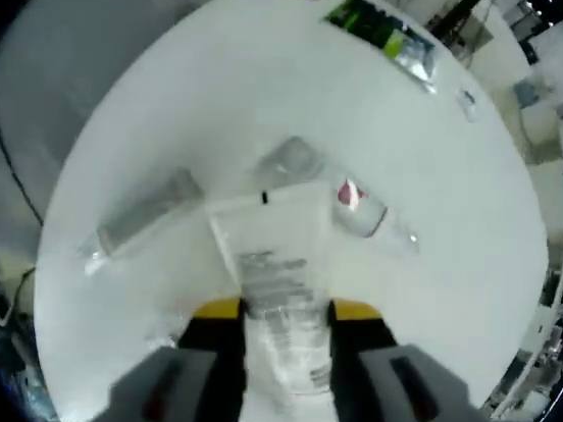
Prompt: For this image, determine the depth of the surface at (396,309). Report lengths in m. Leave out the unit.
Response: 0.163

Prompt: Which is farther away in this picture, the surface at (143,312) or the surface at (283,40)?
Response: surface at (283,40)

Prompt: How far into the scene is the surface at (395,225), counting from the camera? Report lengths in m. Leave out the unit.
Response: 0.137

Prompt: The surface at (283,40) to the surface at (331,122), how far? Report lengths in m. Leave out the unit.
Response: 0.102

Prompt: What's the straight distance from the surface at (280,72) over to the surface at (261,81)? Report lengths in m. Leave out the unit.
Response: 0.019

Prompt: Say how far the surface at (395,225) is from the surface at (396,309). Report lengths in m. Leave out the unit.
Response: 0.089

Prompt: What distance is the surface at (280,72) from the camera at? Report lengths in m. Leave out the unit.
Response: 0.157

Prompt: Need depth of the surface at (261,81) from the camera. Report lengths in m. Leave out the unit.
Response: 0.155

